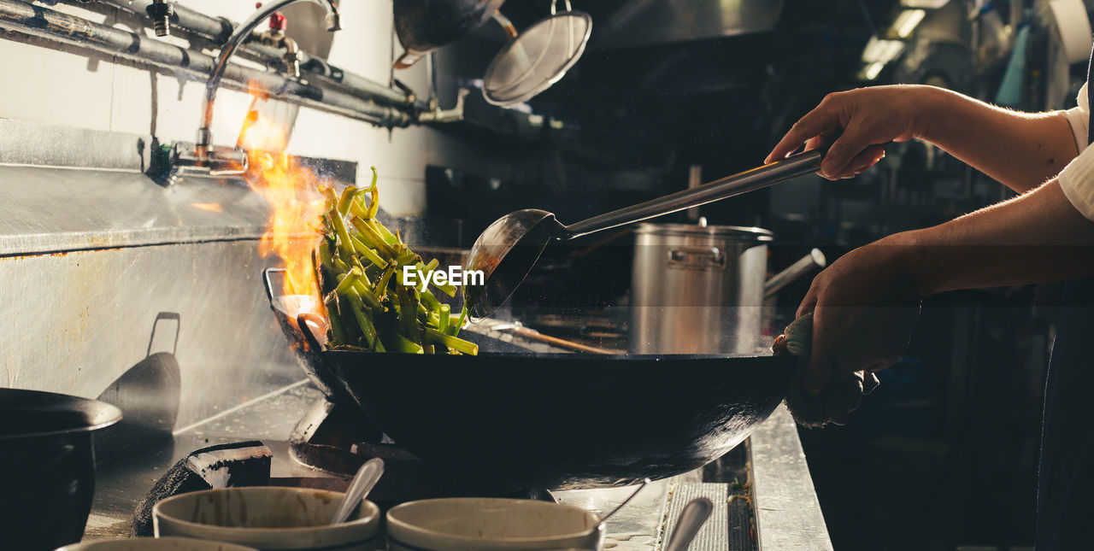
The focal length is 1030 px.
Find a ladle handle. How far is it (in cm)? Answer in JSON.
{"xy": [702, 194], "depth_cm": 90.5}
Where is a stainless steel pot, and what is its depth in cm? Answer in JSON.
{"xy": [703, 288], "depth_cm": 179.5}
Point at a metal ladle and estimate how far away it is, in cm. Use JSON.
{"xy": [543, 229], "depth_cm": 101.2}
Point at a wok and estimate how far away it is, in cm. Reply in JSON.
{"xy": [550, 410], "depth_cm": 74.0}
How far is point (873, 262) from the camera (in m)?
0.815
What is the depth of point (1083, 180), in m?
0.792
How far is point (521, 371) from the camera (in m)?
0.732
